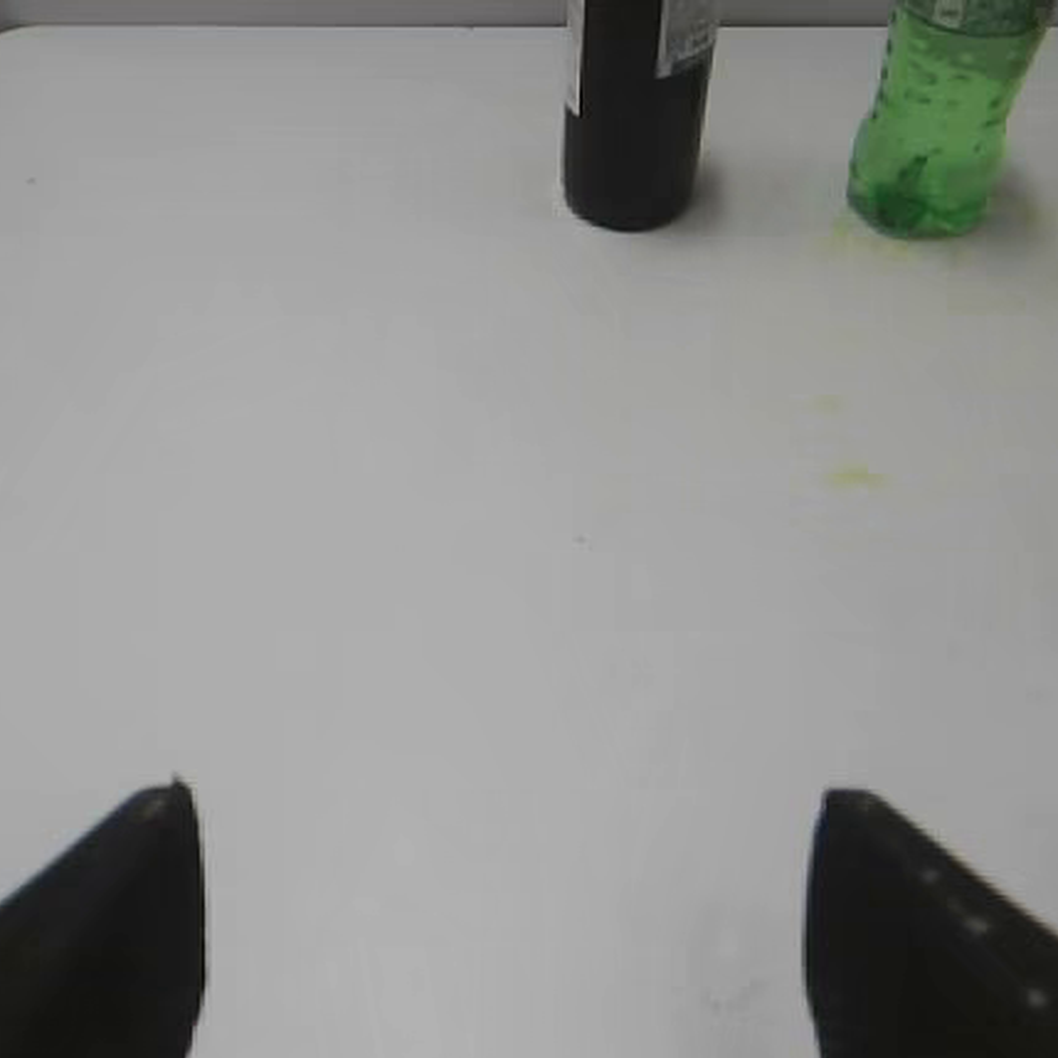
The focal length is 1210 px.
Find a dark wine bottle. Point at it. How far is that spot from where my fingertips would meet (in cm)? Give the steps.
Where the fingertips would meet: at (502, 884), depth ≈ 12.0 cm
Dark wine bottle: at (639, 112), depth ≈ 53.1 cm
Forward = object depth - fingertip depth = 53.1 - 12.0 = 41.1 cm
Right of the fingertips ≈ 6.7 cm
Down from the fingertips ≈ -22.7 cm
Straight-line distance = sqrt(forward^2 + right^2 + down^2) = sqrt(41.1^2 + 6.7^2 + (-22.7)^2) = 47.4 cm
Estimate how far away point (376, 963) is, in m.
0.357
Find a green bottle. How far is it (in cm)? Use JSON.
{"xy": [943, 112], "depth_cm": 51.9}
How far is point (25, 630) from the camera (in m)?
0.435
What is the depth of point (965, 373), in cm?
51.5
